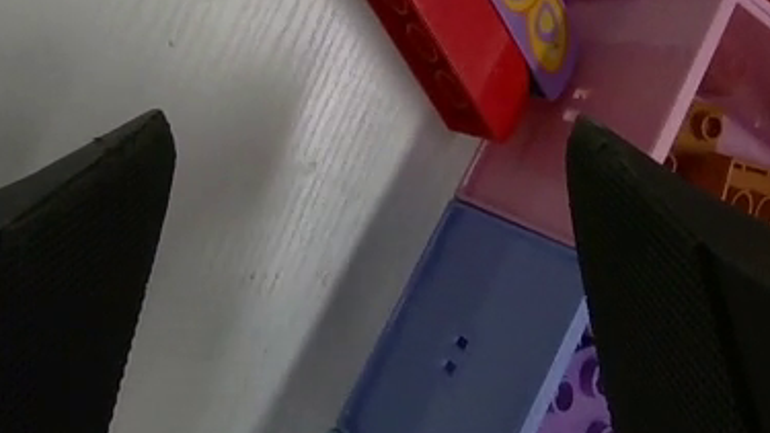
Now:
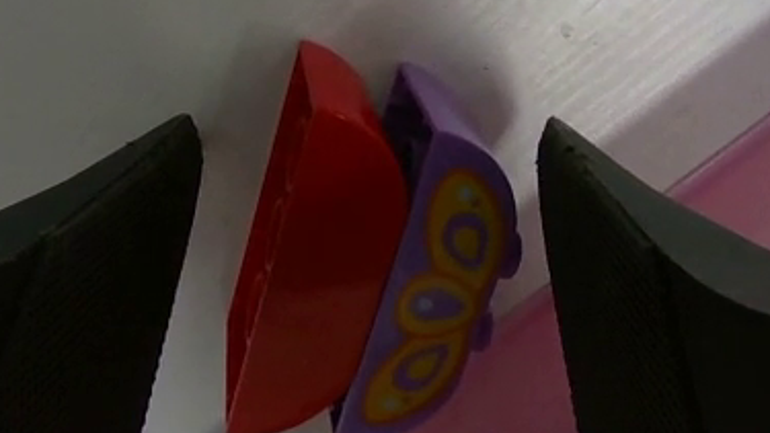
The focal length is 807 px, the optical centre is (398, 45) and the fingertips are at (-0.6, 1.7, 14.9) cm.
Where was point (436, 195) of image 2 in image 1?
out of view
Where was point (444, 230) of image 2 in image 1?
out of view
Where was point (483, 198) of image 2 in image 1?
out of view
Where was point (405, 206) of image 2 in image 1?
out of view
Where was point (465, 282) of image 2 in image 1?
out of view
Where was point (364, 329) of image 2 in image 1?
[503, 29]
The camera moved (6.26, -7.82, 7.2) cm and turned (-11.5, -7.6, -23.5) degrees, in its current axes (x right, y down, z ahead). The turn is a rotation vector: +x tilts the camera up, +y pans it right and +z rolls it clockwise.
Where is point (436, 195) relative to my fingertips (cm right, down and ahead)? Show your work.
Same point in image 1: out of view, so can't triangulate
Depth by eye ≈ 12.9 cm
Right of the camera = (x − centre x) × depth / focal length = (436 − 398) × 12.9 / 807 = 0.6 cm
Down from the camera = (y − centre y) × depth / focal length = (195 − 45) × 12.9 / 807 = 2.4 cm
From the fingertips = (right, down, depth) − fingertips = (0.6, 2.4, 12.9) − (-0.6, 1.7, 14.9) = (1.2, 0.7, -2.0) cm
If I closed now, would that point be between the fingertips? maybe
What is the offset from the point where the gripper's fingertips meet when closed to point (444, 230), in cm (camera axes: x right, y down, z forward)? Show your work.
Same point in image 1: out of view, so can't triangulate
Depth by eye ≈ 13.2 cm
Right of the camera = (x − centre x) × depth / focal length = (444 − 398) × 13.2 / 807 = 0.8 cm
Down from the camera = (y − centre y) × depth / focal length = (230 − 45) × 13.2 / 807 = 3.0 cm
From the fingertips = (right, down, depth) − fingertips = (0.8, 3.0, 13.2) − (-0.6, 1.7, 14.9) = (1.4, 1.3, -1.7) cm
If I closed now, would that point be between the fingertips? yes
